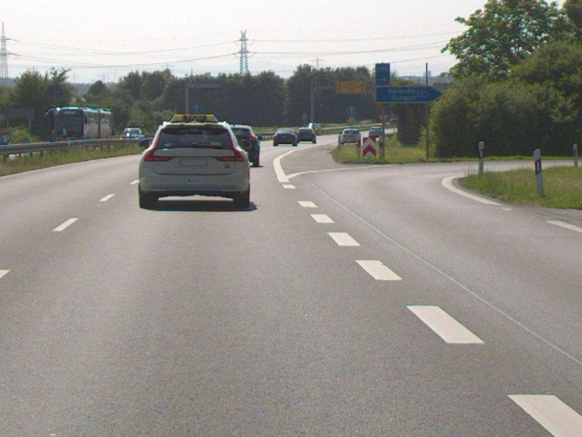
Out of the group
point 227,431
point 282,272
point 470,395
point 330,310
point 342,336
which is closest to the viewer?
point 227,431

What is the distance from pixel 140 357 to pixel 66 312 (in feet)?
10.6

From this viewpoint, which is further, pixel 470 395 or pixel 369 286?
pixel 369 286

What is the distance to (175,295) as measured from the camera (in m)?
19.6

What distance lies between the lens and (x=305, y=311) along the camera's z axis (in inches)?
715

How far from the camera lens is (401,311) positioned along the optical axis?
18282 mm

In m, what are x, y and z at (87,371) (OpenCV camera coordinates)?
(-1.21, 0.90, 13.82)

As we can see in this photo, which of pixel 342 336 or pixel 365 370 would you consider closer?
pixel 365 370

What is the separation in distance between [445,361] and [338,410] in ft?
8.30

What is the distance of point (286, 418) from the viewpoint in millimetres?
11762

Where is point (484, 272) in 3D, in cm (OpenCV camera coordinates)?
(190, 53, 2301)

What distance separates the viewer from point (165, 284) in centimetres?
2112

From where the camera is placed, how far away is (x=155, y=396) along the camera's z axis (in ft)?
41.5

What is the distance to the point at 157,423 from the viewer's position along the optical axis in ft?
38.1

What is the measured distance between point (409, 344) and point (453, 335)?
72cm

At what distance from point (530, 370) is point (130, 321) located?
400 centimetres

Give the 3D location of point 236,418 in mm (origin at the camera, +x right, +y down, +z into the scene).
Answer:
(-278, 1005, 11833)

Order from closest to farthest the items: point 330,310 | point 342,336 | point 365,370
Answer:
point 365,370 → point 342,336 → point 330,310

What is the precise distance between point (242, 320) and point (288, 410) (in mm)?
5188

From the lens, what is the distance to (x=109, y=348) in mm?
15203

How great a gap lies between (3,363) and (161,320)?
3214 mm

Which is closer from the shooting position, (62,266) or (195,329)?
(195,329)

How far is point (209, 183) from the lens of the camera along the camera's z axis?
37.2m
